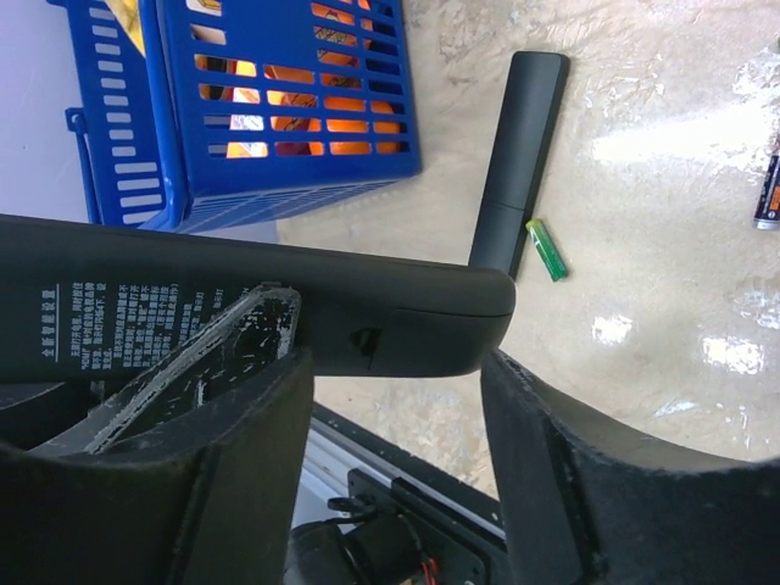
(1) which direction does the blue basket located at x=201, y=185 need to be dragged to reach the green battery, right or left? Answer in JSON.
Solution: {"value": "right"}
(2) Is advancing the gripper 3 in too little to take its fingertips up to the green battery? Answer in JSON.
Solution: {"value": true}
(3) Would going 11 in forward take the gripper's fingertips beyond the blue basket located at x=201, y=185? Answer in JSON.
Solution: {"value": true}
